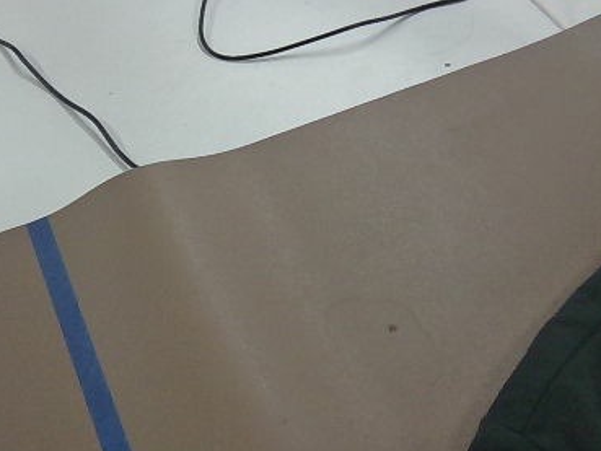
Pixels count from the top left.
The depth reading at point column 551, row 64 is 16.1 inches.
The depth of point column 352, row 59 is 22.1 inches.
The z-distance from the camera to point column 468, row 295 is 12.9 inches.
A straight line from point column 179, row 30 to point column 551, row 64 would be 11.2 inches long.
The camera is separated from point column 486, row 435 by 11.3 inches.
